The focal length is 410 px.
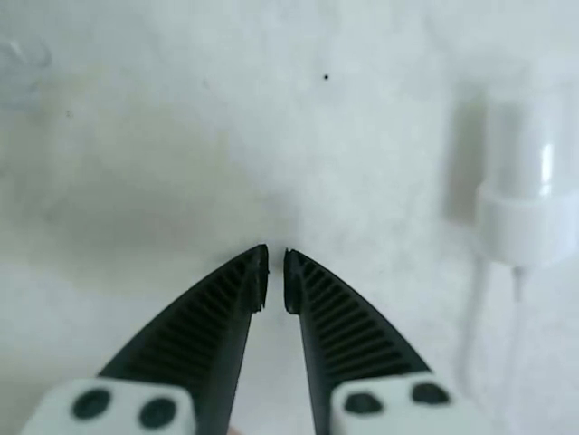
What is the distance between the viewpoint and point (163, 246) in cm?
14.9

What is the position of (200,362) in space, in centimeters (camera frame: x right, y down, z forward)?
(-2.1, 3.1, 8.9)

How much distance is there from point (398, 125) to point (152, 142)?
80mm

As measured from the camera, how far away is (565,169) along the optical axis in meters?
0.129

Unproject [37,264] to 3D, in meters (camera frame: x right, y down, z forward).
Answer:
(-0.096, 0.017, 0.151)

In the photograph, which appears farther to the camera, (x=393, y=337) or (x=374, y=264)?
(x=374, y=264)

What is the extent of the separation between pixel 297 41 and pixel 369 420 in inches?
3.96

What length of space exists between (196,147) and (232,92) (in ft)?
0.070

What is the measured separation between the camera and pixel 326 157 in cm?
13.5

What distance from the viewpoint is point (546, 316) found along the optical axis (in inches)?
6.32

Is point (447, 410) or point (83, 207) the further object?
point (83, 207)

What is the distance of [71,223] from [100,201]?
1.4 centimetres

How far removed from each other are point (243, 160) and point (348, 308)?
0.198ft

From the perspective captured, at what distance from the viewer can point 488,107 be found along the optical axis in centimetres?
12.7

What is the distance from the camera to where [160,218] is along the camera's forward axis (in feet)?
0.473

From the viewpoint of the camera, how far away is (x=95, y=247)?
149 mm

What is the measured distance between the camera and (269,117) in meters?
0.129

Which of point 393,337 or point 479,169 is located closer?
point 393,337

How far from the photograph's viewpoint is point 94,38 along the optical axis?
12.0cm

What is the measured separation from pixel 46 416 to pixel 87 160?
89 millimetres

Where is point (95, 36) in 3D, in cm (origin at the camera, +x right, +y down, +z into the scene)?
(-5.9, -5.3, 12.0)
